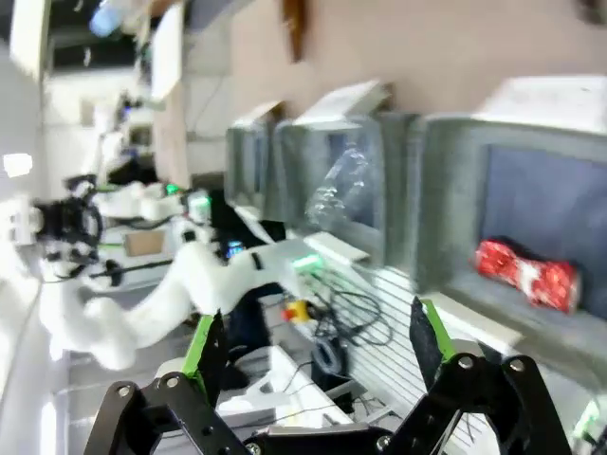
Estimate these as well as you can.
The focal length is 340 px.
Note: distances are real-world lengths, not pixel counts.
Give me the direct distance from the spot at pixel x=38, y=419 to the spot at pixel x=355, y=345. 311.1 centimeters.
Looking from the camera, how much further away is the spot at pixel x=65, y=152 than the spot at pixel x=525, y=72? 397.0 centimeters.
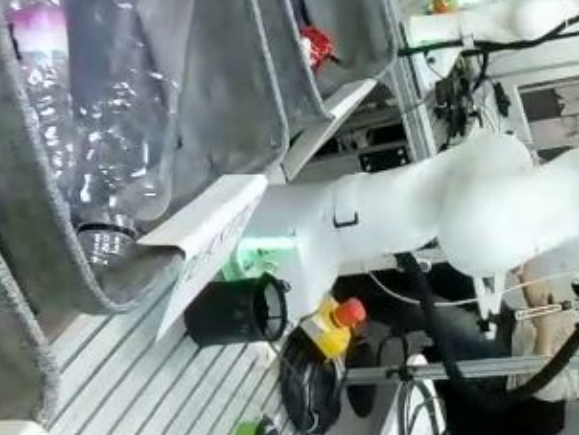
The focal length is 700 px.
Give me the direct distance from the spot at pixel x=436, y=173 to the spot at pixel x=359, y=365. 50.9 centimeters.
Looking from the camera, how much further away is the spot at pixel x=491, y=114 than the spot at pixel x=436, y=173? 165.7 centimeters.
